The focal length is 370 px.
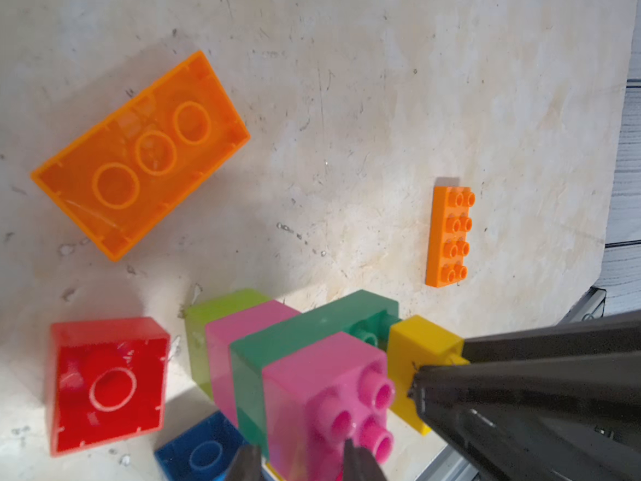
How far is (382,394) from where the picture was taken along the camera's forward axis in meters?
0.100

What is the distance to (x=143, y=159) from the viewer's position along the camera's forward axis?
0.112 m

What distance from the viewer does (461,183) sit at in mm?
269

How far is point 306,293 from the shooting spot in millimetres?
184

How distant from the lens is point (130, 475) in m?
0.134

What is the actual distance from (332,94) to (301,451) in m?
0.143

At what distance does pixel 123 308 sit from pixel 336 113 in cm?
12.4

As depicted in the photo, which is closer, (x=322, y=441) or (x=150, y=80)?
(x=322, y=441)

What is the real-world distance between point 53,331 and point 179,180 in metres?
0.059

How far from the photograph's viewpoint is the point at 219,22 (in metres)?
0.134

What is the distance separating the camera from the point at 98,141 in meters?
0.103

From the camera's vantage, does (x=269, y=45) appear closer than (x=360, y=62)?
Yes

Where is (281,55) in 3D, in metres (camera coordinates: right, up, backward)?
(-0.017, 0.072, -0.154)

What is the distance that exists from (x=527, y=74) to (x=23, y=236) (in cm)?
35.1

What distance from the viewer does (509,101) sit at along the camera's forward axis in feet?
0.977

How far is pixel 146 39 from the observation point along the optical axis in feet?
0.386

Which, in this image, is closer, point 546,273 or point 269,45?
point 269,45

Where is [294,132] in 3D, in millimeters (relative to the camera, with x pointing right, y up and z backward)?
(-12, 44, -164)

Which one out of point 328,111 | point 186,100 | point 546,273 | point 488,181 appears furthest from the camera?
point 546,273

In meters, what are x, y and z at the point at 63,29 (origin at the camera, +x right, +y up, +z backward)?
(-0.075, 0.057, -0.102)

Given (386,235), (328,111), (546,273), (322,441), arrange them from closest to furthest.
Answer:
1. (322,441)
2. (328,111)
3. (386,235)
4. (546,273)

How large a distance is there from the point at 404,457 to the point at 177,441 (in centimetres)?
19.2

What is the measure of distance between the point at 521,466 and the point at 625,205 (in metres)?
0.640
